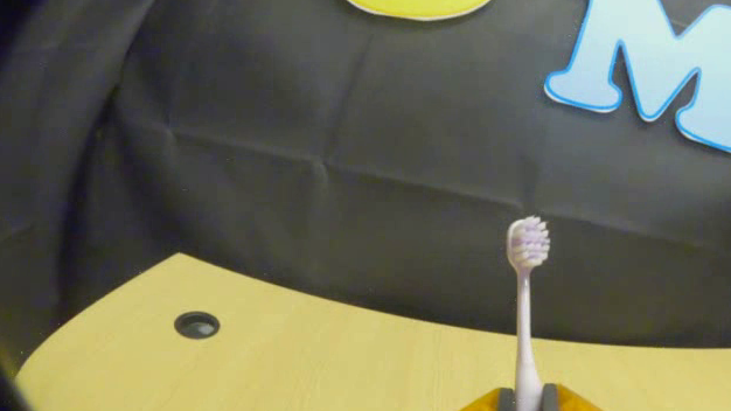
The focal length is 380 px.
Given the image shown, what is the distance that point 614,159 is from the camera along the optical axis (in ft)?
1.53

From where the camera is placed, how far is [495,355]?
1.418ft

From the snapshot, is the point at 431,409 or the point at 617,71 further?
the point at 617,71

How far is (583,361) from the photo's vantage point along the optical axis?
1.336 feet

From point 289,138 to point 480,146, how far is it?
30.2cm

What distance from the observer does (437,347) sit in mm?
452

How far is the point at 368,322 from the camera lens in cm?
50.0

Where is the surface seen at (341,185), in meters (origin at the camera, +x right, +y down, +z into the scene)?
(-0.039, -0.035, 0.585)

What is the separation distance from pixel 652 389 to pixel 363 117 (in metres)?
0.60

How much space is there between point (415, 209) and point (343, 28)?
0.34 metres

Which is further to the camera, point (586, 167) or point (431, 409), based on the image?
point (586, 167)

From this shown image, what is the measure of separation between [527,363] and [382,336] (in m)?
0.37

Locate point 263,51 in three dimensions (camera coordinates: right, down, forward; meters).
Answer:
(-0.199, -0.284, 0.580)

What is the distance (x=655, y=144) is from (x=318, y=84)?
54.4 centimetres

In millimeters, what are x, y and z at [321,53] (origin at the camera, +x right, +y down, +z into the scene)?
(-90, -267, 555)

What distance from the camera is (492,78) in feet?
1.64

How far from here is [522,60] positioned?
0.48 meters

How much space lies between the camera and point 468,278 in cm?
56.1

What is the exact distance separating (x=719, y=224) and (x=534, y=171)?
35.4 centimetres

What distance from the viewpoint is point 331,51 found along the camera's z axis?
0.55 m
